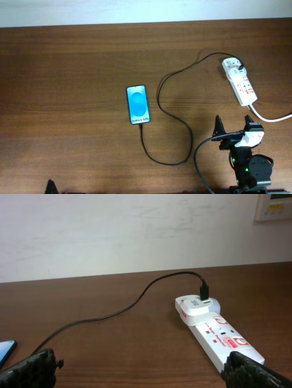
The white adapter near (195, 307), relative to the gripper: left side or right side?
right
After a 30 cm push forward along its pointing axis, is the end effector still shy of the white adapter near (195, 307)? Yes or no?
no
